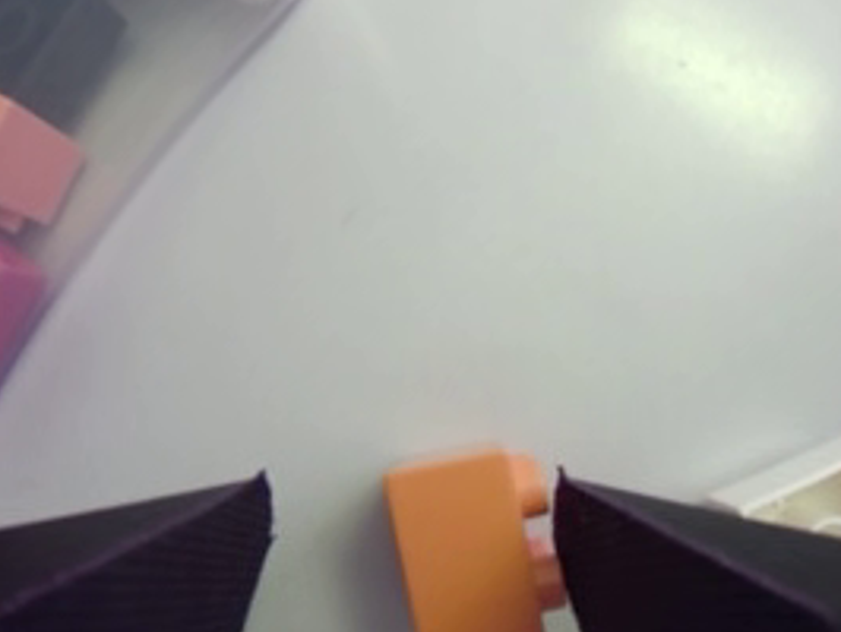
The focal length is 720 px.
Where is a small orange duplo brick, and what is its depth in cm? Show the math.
Pixel: (463, 497)
Edges: (401, 569), (541, 540)
Apparent size = √((541 − 401)² + (569 − 540)²) = 143 px
Physical size ≈ 2.4 cm
Depth = focal length × physical size / apparent size = 720 × 2.4 / 143 = 12.1 cm
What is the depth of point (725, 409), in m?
0.13
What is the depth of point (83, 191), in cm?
14.4
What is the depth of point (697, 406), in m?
0.13
